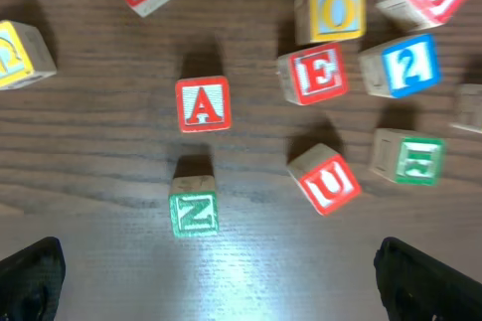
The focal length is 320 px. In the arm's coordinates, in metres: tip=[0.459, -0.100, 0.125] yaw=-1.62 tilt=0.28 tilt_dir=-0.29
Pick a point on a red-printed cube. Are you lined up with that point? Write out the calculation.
Red-printed cube: pixel (205, 115)
Spot straight below the gripper: (203, 157)
Gap right in the picture: about 0.000 m
Gap up in the picture: about 0.032 m
Picture right, in the arm's axes = (cos(yaw), sin(yaw)) = (cos(-1.62), sin(-1.62)) = (-0.049, -0.999)
Picture up, in the arm's axes = (-sin(yaw), cos(yaw)) = (0.999, -0.049)
Move = gap right * picture right + gap up * picture up = 0.000 * (-0.049, -0.999) + 0.032 * (0.999, -0.049) = (0.032, -0.002) m
New position = tip + move = (0.459, -0.100) + (0.032, -0.002) = (0.491, -0.102) m
Distance to move = sqrt(0.032^2 + (-0.002)^2) = 0.032 m
Lined up (within 0.02 m)? 0.032 >= 0.02, so no
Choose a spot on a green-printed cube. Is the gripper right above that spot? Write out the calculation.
Green-printed cube: pixel (193, 193)
Spot straight below the gripper: (203, 157)
Gap right in the picture: about -0.006 m
Gap up in the picture: about -0.015 m
Picture right, in the arm's axes = (cos(yaw), sin(yaw)) = (cos(-1.62), sin(-1.62)) = (-0.049, -0.999)
Picture up, in the arm's axes = (-sin(yaw), cos(yaw)) = (0.999, -0.049)
Move = gap right * picture right + gap up * picture up = -0.006 * (-0.049, -0.999) + (-0.015) * (0.999, -0.049) = (-0.015, 0.007) m
New position = tip + move = (0.459, -0.100) + (-0.015, 0.007) = (0.444, -0.093) m
Distance to move = sqrt((-0.015)^2 + 0.007^2) = 0.017 m
Lined up (within 0.02 m)? 0.017 < 0.02, so yes
